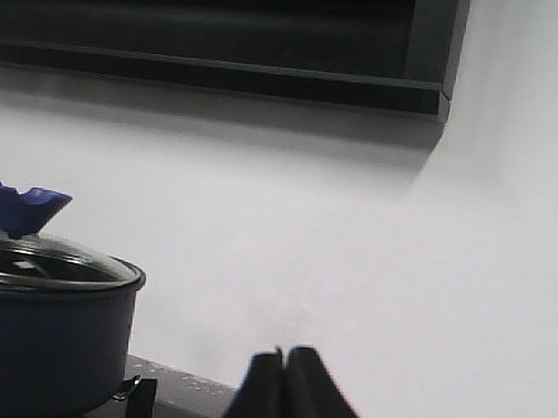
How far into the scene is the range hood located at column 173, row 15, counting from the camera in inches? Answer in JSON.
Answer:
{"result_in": 25.4}
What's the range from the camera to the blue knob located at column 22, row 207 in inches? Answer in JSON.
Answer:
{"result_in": 15.9}
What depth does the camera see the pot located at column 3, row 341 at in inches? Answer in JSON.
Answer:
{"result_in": 14.0}
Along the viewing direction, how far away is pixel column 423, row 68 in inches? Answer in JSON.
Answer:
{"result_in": 20.4}
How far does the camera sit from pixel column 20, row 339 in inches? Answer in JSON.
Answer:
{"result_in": 14.1}
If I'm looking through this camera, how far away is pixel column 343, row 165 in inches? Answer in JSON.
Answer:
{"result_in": 24.0}
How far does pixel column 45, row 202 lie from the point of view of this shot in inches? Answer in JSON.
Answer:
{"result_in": 16.0}
